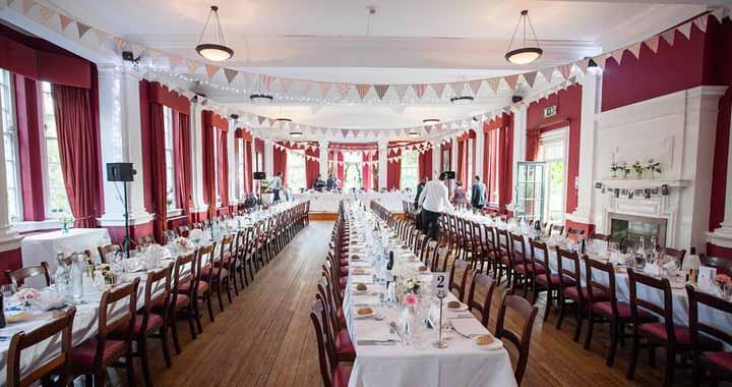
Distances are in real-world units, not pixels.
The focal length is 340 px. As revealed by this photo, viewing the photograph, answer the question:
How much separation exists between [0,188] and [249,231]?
297 centimetres

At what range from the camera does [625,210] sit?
558 cm

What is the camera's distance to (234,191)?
12.1 metres

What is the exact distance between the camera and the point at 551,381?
9.38ft

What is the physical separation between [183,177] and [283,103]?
324cm

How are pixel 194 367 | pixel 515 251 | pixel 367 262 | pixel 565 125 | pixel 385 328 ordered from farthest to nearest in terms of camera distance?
pixel 565 125 → pixel 515 251 → pixel 367 262 → pixel 194 367 → pixel 385 328

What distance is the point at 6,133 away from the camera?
488 cm

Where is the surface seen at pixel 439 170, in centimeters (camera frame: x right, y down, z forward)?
(365, -113, 1680)

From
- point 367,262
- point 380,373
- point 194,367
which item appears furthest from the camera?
point 367,262

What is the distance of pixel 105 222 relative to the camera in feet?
18.9

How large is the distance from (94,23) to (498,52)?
647 cm

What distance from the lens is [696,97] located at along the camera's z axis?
4.40 metres

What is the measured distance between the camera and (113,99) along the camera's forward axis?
5.68 meters

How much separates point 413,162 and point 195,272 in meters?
15.6

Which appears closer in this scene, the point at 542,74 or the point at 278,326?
the point at 278,326

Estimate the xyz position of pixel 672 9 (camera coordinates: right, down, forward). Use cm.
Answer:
(421, -252, 466)

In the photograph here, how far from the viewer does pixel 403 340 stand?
201cm

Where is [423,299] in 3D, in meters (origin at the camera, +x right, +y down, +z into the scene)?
(0.40, 0.74, 2.37)

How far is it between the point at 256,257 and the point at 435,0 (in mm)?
5072

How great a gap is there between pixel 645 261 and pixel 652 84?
3.20 m

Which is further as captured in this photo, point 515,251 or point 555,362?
point 515,251

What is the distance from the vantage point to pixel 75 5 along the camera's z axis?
14.9 feet

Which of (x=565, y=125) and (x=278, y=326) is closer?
(x=278, y=326)
